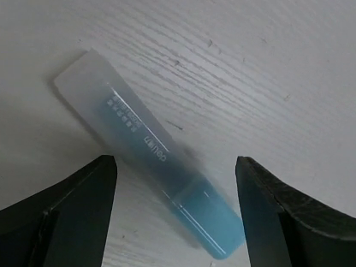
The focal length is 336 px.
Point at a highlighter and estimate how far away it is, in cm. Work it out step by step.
Pixel: (144, 142)
Opposite edges: (71, 63), (232, 252)
Span in pixels = sqrt((232 - 71)^2 + (252 - 63)^2) = 248 px
Physical span ≈ 11.7 cm
Distance = focal length * physical span / span in pixels = 336 * 11.7 / 248 = 15.9 cm
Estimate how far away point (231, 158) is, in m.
0.179
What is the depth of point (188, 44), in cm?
16.2
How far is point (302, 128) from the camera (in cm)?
19.4
